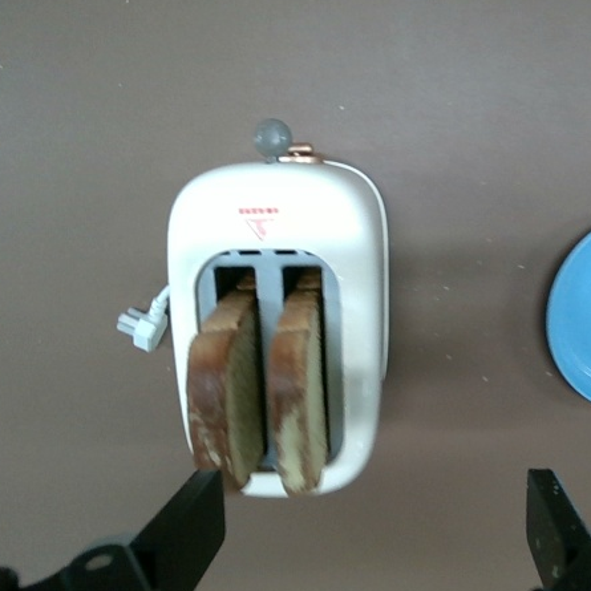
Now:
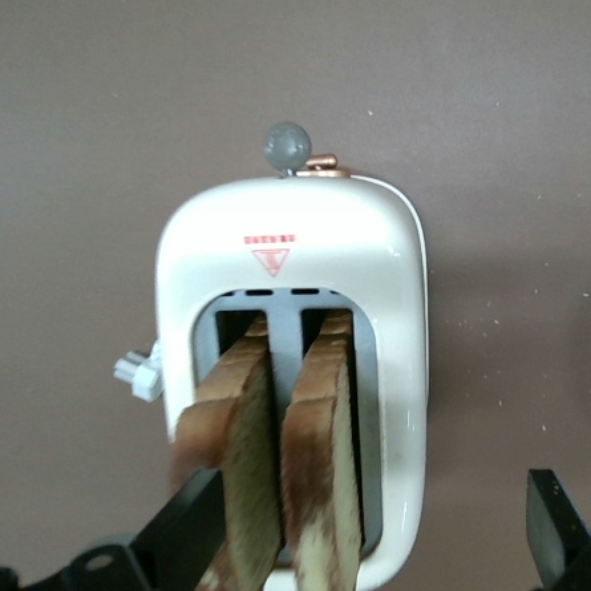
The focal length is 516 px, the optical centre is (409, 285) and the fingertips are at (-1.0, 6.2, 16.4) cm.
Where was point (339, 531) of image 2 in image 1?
[310, 431]
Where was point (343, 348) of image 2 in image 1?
[314, 298]
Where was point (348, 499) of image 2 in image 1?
[317, 412]
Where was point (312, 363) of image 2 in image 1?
[291, 306]
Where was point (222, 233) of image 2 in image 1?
[222, 205]
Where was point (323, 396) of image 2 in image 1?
[299, 329]
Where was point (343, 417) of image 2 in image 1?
[314, 349]
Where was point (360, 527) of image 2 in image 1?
[326, 438]
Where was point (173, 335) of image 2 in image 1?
[180, 285]
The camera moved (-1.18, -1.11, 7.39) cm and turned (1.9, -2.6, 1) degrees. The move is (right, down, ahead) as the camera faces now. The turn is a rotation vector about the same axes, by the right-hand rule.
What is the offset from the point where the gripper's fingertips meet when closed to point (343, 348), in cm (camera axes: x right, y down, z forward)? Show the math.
In image 1: (314, 298)
Lens distortion: small
Corrected for the turn = (314, 298) rotated by (-1.9, 2.6, -1) degrees = (338, 316)
Shift in y = 316 − 348 = -32 px
Pixels from centre = 316 − 285 = 31 px
Depth = (focal length × move down − pixels from centre × move ahead) / shift = (516 × (-1.11) − 31 × 7.39) / (-32) = (-572.76 − 229.09) / (-32) = -801.85 / (-32) = 25.1 cm
Right of the camera = (x − centre x) × depth / focal length = (343 − 409) × 25.1 / 516 = -3.2 cm
Down from the camera = (y − centre y) × depth / focal length = (348 − 285) × 25.1 / 516 = 3.1 cm
From the fingertips = (right, down, depth) − fingertips = (-3.2, 3.1, 25.1) − (-1.0, 6.2, 16.4) = (-2.2, -3.1, 8.7) cm
Between the fingers? no
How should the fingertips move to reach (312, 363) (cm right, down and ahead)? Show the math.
In image 1: (291, 306)
Lens distortion: small
Corrected for the turn = (291, 306) rotated by (-1.9, 2.6, -1) degrees = (316, 325)
Shift in y = 325 − 363 = -38 px
Pixels from centre = 325 − 285 = 40 px
Depth = (focal length × move down − pixels from centre × move ahead) / shift = (516 × (-1.11) − 40 × 7.39) / (-38) = (-572.76 − 295.6) / (-38) = -868.36 / (-38) = 22.9 cm
Right of the camera = (x − centre x) × depth / focal length = (312 − 409) × 22.9 / 516 = -4.3 cm
Down from the camera = (y − centre y) × depth / focal length = (363 − 285) × 22.9 / 516 = 3.5 cm
From the fingertips = (right, down, depth) − fingertips = (-4.3, 3.5, 22.9) − (-1.0, 6.2, 16.4) = (-3.3, -2.7, 6.5) cm
Between the fingers? no
